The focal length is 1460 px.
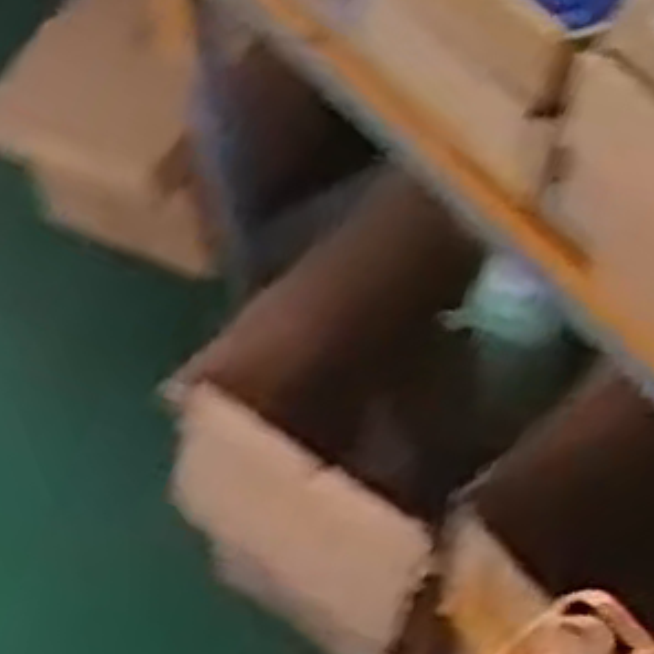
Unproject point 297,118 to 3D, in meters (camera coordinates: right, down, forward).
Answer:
(-0.032, -0.231, 1.655)

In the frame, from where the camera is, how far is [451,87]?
1.035 meters

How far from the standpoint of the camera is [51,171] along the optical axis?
1748 millimetres

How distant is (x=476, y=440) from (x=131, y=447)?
1.978 ft

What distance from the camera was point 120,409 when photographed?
2.043 metres

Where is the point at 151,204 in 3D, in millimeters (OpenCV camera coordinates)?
(-205, -142, 1748)

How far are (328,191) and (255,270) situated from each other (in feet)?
0.468

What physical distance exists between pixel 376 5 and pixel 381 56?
1.78 inches

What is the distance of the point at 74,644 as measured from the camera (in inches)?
77.04

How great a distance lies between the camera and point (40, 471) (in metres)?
2.014

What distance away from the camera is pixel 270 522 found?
1.344m

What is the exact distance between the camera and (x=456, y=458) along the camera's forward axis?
1.620 metres

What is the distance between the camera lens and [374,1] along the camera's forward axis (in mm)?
1070

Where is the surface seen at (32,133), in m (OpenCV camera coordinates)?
(-0.332, -0.217, 1.705)

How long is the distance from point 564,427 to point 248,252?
71.8 cm

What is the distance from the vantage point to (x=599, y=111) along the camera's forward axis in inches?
36.00
